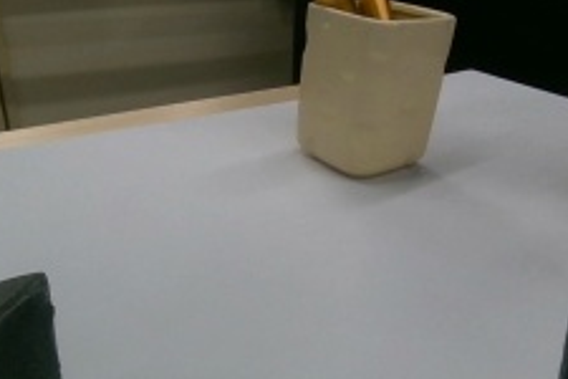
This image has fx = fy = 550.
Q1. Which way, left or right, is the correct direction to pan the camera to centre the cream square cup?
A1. right

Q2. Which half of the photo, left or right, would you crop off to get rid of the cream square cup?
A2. right

